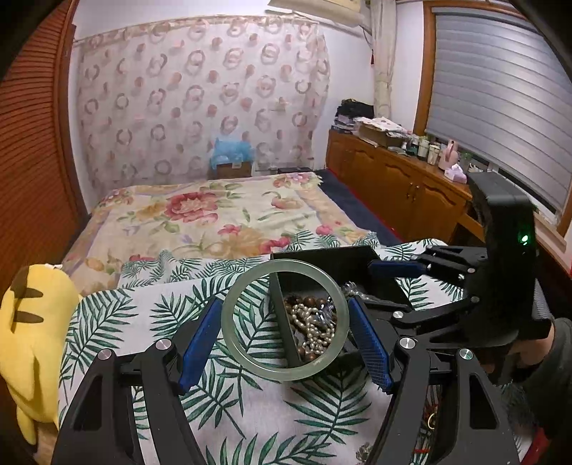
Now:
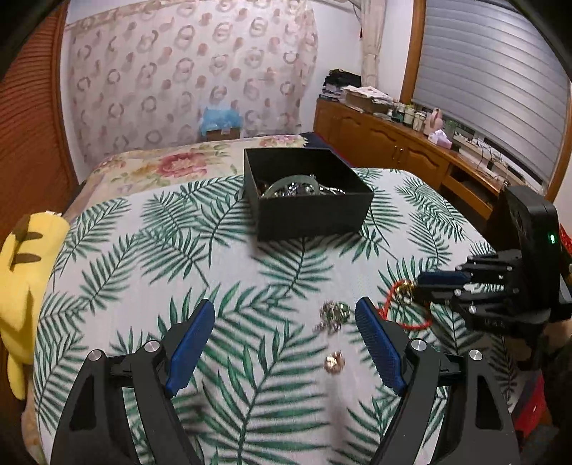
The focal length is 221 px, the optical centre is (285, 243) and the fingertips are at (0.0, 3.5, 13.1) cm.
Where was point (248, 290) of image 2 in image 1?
[287, 441]
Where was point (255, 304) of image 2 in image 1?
[294, 455]
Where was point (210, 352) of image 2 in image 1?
out of view
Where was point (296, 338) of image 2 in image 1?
out of view
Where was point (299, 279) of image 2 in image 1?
[337, 424]
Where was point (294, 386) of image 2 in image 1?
out of view
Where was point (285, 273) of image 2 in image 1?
[323, 419]
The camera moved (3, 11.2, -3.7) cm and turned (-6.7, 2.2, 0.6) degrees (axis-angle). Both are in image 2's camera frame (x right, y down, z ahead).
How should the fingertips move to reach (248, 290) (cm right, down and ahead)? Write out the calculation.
In image 1: (287, 441)
Lens distortion: too large to triangulate
Depth by eye: about 18.8 cm
Right of the camera = (x - centre x) * depth / focal length = (248 - 285) * 18.8 / 221 = -3.1 cm
Down from the camera = (y - centre y) * depth / focal length = (290 - 243) * 18.8 / 221 = 4.0 cm
From the fingertips = (right, down, depth) - fingertips = (-3.1, 4.0, 18.8) - (0.0, 3.5, 13.1) = (-3.1, 0.5, 5.7) cm
Is that point where the fingertips would close? no
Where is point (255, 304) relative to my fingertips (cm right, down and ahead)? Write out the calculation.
In image 1: (294, 455)
Lens distortion: too large to triangulate
Depth by eye: about 17.8 cm
Right of the camera: about -2.6 cm
Down from the camera: about 5.1 cm
From the fingertips = (right, down, depth) - fingertips = (-2.6, 5.1, 17.8) - (0.0, 3.5, 13.1) = (-2.6, 1.6, 4.7) cm
Is that point where the fingertips would close? no
